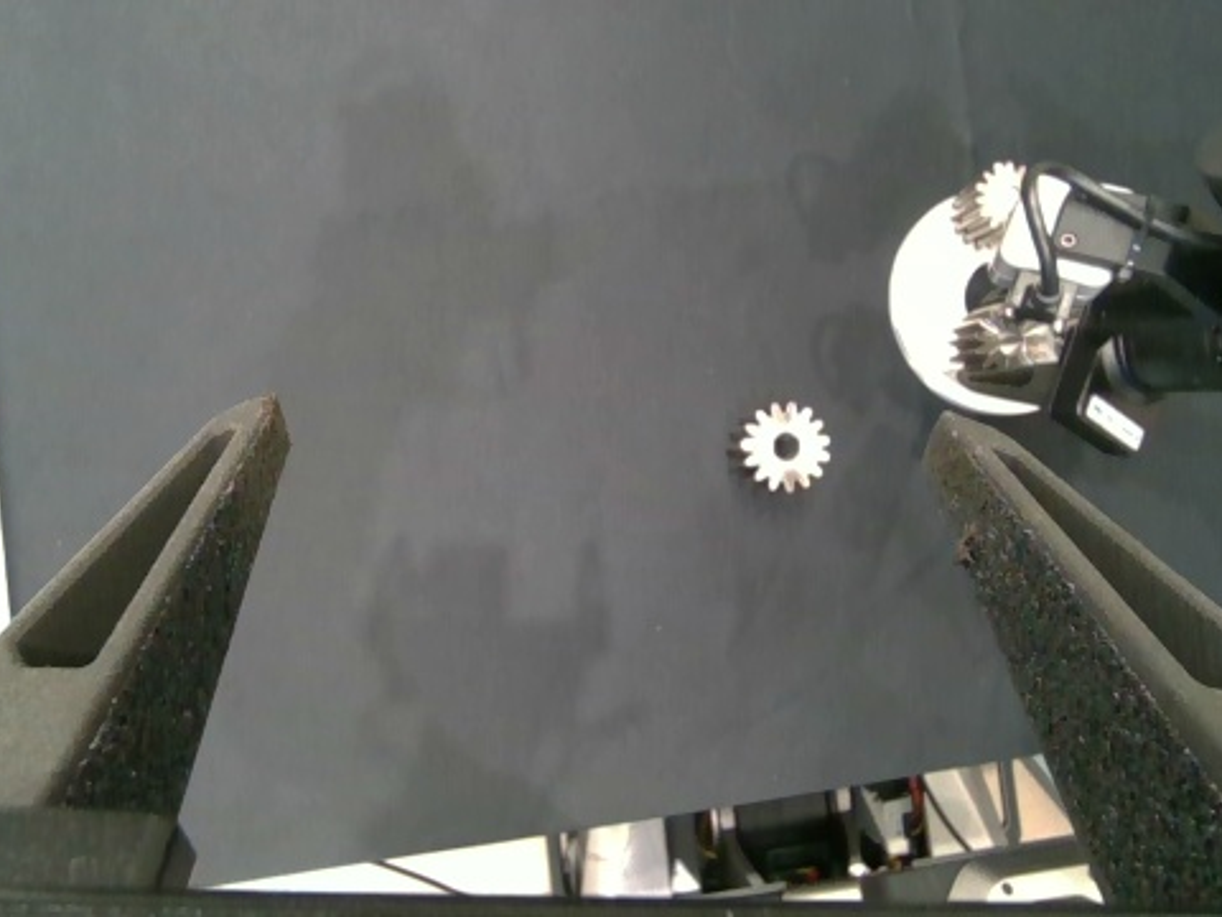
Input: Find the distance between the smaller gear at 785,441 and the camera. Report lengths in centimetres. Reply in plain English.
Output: The z-distance from the camera to the smaller gear at 785,441 is 47 centimetres.
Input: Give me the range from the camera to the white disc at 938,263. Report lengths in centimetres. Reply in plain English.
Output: In this image, the depth of the white disc at 938,263 is roughly 50 centimetres.
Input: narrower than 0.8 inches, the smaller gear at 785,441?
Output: No.
